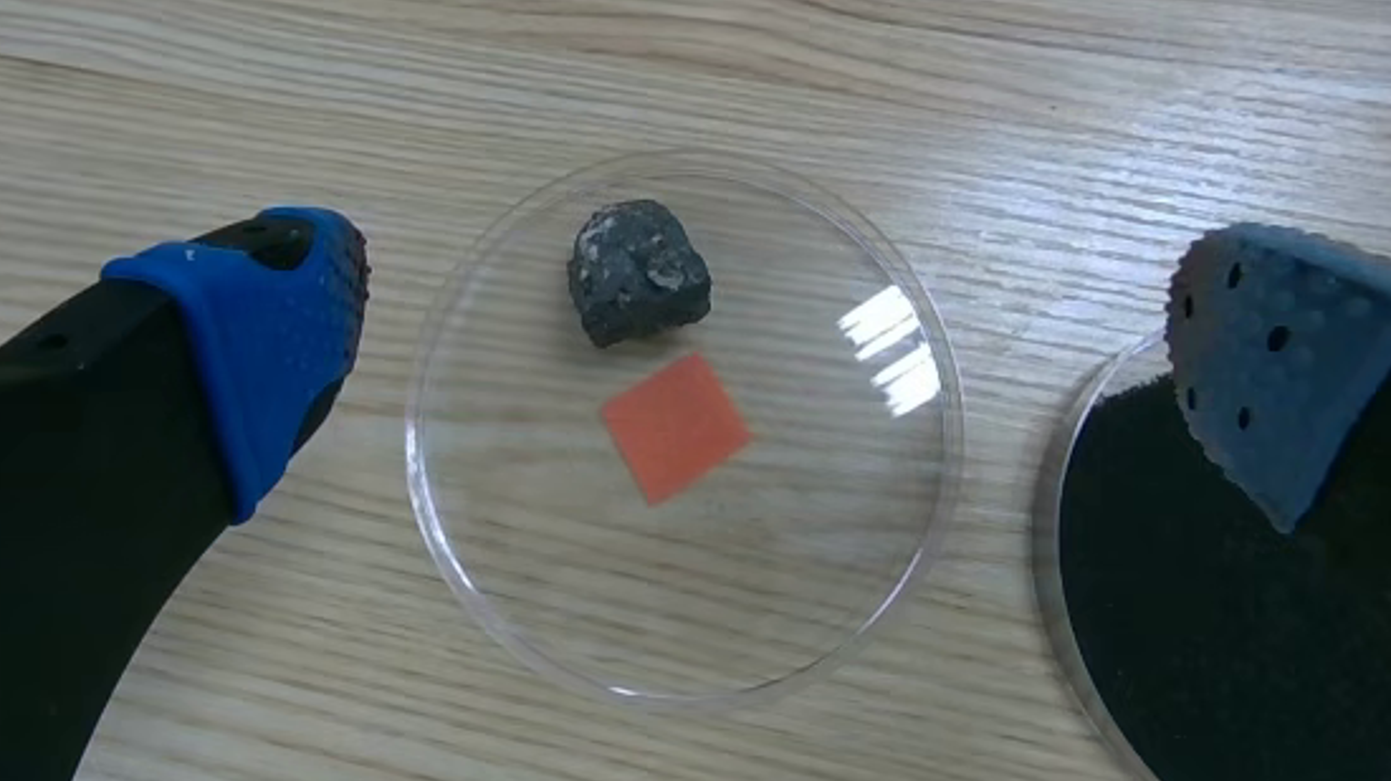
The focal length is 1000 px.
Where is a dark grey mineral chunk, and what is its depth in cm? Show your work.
Position in the image: (638, 279)
Endpoints: (613, 204), (656, 332)
Apparent size = √((656 - 613)² + (332 - 204)²) = 135 px
Real size ≈ 2.3 cm
Distance from the camera = focal length · real size / apparent size = 1000 · 2.3 / 135 = 17.0 cm
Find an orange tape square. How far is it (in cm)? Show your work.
Position in the image: (679, 425)
Endpoints: (626, 457), (728, 396)
Apparent size = √((728 - 626)² + (457 - 396)²) = 119 px
Real size ≈ 2.0 cm
Distance from the camera = focal length · real size / apparent size = 1000 · 2.0 / 119 = 16.8 cm
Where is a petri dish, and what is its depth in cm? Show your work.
Position in the image: (706, 597)
Endpoints: (685, 152), (685, 708)
Apparent size = 708 - 152 = 556 px
Real size ≈ 9.5 cm
Distance from the camera = focal length · real size / apparent size = 1000 · 9.5 / 556 = 17.1 cm
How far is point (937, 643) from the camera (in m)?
0.16
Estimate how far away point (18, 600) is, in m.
0.07
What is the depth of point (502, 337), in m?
0.18
